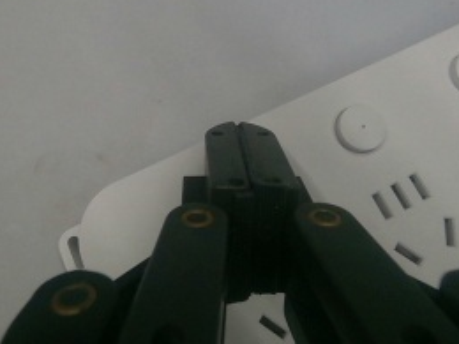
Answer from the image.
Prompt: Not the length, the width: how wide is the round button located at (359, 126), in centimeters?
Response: ~1.4cm

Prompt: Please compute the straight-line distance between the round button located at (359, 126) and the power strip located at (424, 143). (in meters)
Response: ~0.020m

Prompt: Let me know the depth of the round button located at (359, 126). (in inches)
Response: ~4.5in

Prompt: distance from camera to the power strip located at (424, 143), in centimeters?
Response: ~11.4cm

